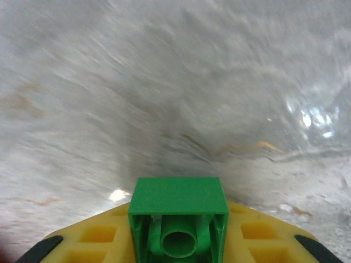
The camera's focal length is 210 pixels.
the green brick at 178,219 depth estimate: 8.0 centimeters.
the green brick at 178,219 → the surface at 333,143 length: 7.0 centimeters.
the surface at 205,183 to the surface at 201,112 straight line: 2.8 centimeters.
which nearer the surface at 333,143 vs the surface at 237,231: The surface at 237,231.
the surface at 251,210 depth (from camera): 7.9 centimeters.
the surface at 196,196 depth value: 7.5 centimeters.
the surface at 205,183 z distance from camera: 8.1 centimeters.
Euclidean distance the surface at 251,210 to the surface at 237,231: 1.6 centimeters.
